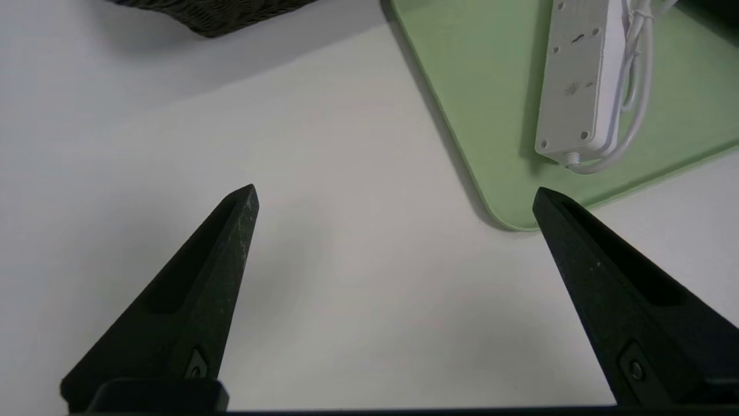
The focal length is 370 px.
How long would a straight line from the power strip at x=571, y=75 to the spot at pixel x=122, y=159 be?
0.379 m.

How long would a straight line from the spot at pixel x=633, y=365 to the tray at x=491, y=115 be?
0.272 m.

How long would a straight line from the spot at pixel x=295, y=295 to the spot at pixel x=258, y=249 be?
0.049 m.

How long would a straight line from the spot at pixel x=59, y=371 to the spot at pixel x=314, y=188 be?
0.248 m.

